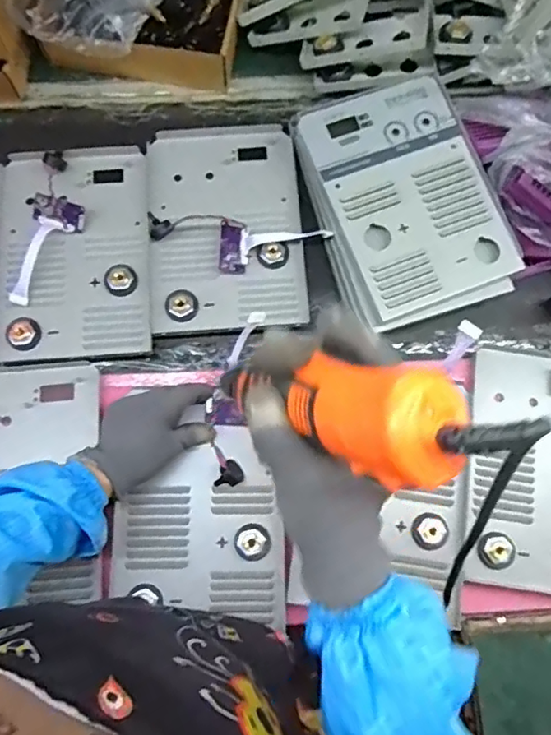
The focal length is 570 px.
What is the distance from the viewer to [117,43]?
0.695 metres

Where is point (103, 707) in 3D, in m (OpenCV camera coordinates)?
(-0.081, 0.161, 0.271)

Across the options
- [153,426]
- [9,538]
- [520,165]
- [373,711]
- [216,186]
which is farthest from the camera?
[216,186]

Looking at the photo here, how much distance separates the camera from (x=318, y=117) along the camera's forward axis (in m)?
0.679

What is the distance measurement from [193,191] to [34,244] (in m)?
0.203

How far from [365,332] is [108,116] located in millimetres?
609

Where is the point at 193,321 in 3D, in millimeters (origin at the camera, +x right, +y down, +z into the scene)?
(-96, -55, 674)

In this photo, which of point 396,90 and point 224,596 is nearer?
point 224,596

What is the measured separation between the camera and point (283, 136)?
2.428 ft

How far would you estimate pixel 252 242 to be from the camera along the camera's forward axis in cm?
67.6

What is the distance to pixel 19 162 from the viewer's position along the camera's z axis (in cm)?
70.7

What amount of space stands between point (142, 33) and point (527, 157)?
49.6cm

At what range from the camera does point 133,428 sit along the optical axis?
22.88 inches

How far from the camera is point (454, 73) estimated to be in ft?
2.389

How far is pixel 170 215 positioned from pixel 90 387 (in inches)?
9.19

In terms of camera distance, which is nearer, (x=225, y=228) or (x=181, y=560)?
(x=181, y=560)

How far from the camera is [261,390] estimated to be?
29.6 centimetres

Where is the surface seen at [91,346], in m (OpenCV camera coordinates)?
(-0.211, -0.024, 0.658)

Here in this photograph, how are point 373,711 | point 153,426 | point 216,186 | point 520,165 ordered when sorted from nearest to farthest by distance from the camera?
point 373,711 → point 153,426 → point 520,165 → point 216,186

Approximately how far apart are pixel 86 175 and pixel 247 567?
0.509m

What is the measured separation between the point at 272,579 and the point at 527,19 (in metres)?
0.681

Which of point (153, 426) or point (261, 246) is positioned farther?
point (261, 246)

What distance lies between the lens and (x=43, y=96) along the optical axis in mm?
735
